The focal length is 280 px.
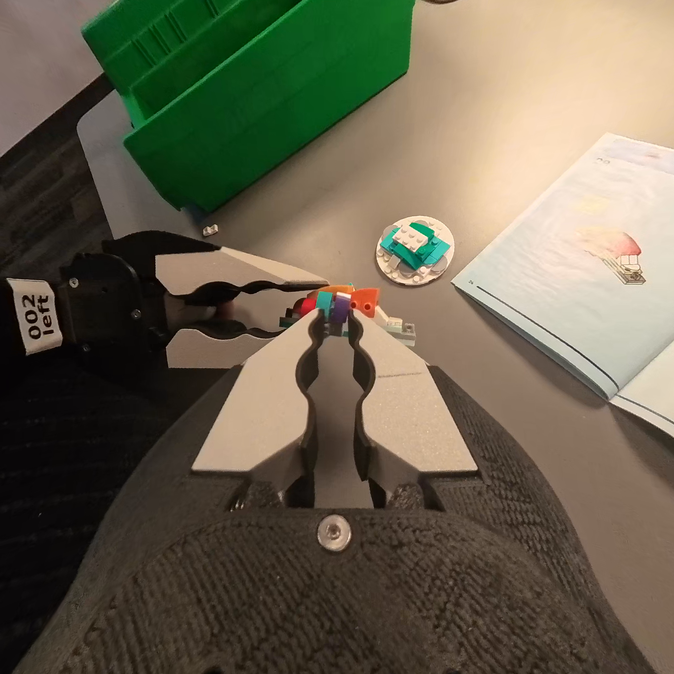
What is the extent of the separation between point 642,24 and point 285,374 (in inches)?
16.63

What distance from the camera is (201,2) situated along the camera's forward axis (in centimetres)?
31.3

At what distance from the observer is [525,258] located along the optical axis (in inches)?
8.42

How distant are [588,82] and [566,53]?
41 mm

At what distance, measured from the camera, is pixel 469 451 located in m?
0.07

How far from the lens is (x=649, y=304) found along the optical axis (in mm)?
181

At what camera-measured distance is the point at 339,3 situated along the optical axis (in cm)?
21.5

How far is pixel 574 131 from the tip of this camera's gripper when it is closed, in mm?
264

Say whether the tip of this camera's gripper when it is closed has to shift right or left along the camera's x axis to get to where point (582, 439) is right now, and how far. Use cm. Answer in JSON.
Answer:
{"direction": "right", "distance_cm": 15.6}

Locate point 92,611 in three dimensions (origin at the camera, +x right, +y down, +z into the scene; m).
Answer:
(-0.038, 0.043, 0.045)

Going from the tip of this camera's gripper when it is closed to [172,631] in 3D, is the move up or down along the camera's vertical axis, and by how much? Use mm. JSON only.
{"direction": "down", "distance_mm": 55}

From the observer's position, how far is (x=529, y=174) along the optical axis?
23.5cm

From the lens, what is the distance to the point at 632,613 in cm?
15.4

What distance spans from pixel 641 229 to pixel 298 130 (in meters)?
0.30

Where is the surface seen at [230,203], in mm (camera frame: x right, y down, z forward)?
(-119, -150, 318)

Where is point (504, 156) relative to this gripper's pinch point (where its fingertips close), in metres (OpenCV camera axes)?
(0.145, -0.143, 0.092)

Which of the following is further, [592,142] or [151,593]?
[592,142]

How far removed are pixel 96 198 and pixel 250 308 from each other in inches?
79.54

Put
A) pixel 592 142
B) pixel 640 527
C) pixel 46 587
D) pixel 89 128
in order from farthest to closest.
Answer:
pixel 89 128 → pixel 592 142 → pixel 640 527 → pixel 46 587

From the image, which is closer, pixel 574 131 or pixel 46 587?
pixel 46 587

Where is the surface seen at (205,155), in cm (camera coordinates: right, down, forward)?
(-12.1, -16.7, 26.1)

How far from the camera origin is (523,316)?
0.655ft

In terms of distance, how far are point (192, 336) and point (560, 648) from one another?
0.600ft

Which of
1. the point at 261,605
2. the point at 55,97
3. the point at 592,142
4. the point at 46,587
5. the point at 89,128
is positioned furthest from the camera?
the point at 55,97

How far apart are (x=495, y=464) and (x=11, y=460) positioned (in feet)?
0.66

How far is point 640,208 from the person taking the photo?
199 mm

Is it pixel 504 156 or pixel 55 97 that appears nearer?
pixel 504 156
